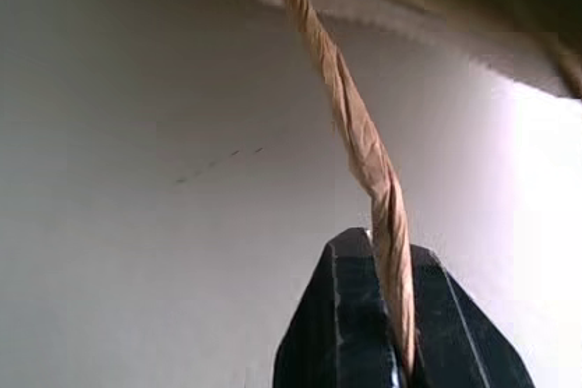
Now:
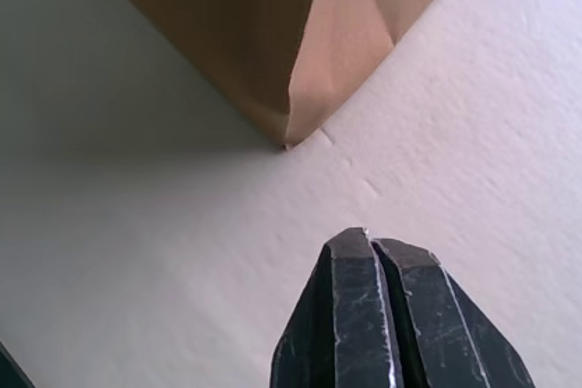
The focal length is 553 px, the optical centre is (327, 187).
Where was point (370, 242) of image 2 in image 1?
on the gripper
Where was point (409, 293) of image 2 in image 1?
on the gripper
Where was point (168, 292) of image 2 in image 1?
out of view
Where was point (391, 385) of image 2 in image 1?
on the gripper
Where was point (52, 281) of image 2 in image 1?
out of view
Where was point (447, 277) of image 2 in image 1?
on the gripper
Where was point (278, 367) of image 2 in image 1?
on the gripper
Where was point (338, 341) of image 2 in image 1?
on the gripper
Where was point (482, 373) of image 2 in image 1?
on the gripper
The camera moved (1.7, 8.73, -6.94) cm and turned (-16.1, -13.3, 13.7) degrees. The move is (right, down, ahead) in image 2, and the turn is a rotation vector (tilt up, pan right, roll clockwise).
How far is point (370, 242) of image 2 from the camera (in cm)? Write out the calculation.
Same point in image 1: it moves with the camera, so can't triangulate
Depth by eye ≈ 8.7 cm
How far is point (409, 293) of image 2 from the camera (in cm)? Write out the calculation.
Same point in image 1: it moves with the camera, so can't triangulate
Depth by eye ≈ 7.3 cm
